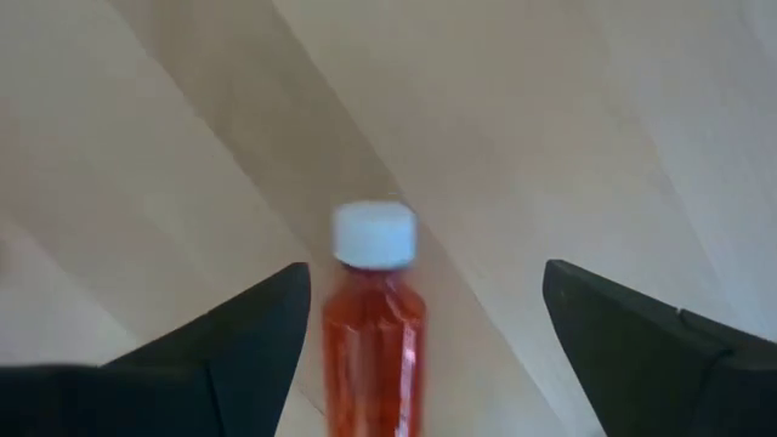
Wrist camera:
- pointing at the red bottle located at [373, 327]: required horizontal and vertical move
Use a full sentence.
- The end effector points straight at the red bottle located at [373, 327] after shifting 1.5cm to the left and 2.8cm down.
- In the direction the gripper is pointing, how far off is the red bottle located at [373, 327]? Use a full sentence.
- The forward distance from the fingertips along the gripper's pointing direction to the red bottle located at [373, 327] is 1.9cm.
